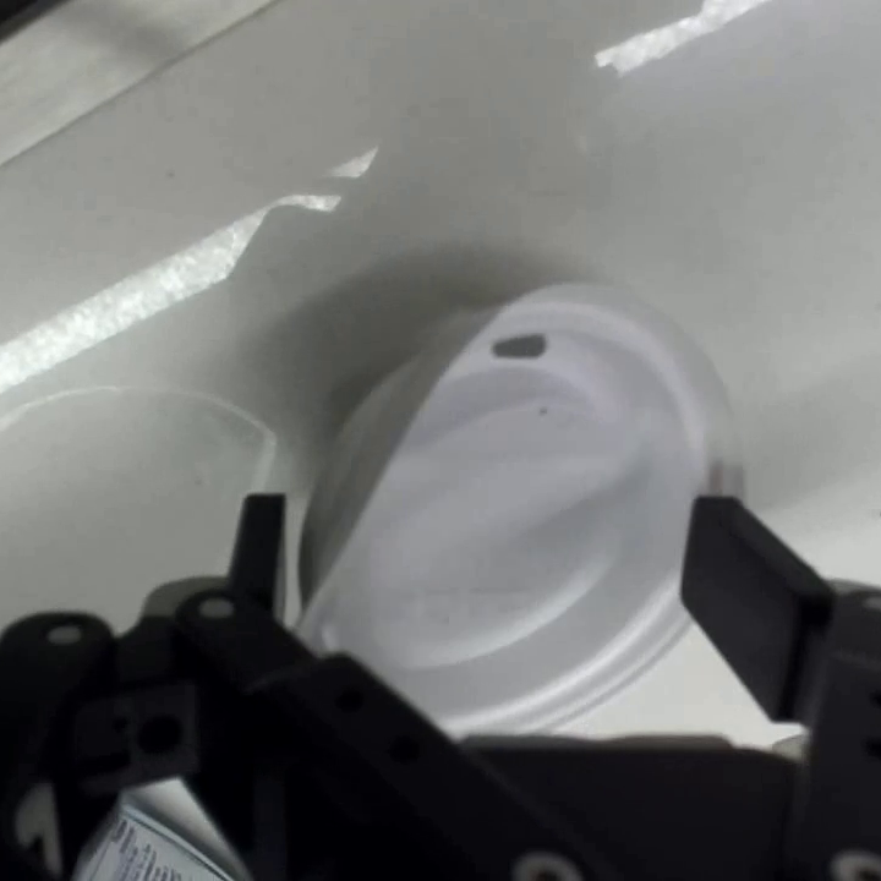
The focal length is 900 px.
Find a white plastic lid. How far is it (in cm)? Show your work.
Pixel: (520, 525)
Endpoints: (362, 402), (679, 601)
Size in the image = √((679 − 362)² + (601 − 402)²) = 374 px
Physical size ≈ 7.1 cm
Distance = focal length × physical size ÷ size in the image = 900 × 7.1 ÷ 374 = 17.1 cm
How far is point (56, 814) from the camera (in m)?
0.09
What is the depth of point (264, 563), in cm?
13.4
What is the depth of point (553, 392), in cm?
15.5
